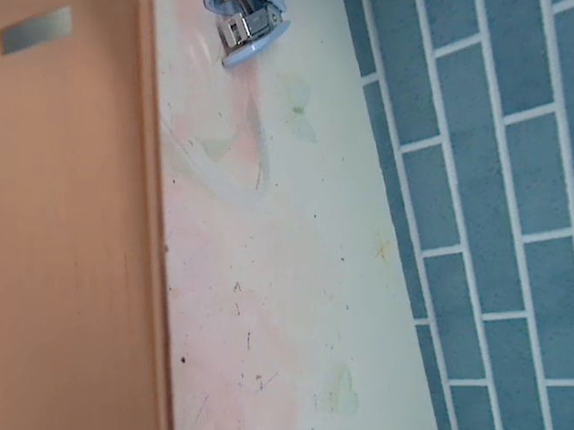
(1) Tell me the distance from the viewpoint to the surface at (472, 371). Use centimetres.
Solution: 59.3
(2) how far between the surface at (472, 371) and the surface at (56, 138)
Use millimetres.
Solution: 554
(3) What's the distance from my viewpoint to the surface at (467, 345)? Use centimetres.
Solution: 59.0
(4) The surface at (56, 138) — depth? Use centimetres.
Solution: 10.9
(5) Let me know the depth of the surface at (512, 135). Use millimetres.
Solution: 535
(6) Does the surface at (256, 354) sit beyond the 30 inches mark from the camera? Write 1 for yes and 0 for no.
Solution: 0
